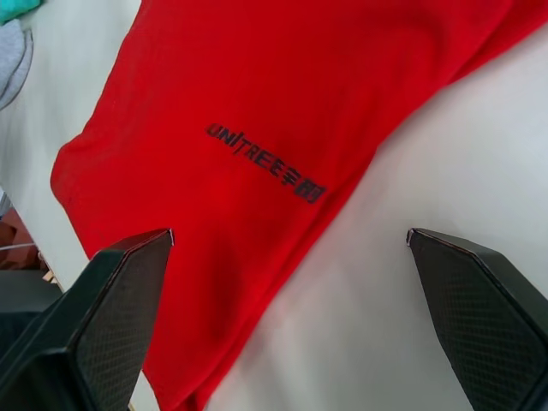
- pixel of the pale table: (402, 283)
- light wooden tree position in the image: Not in the image.
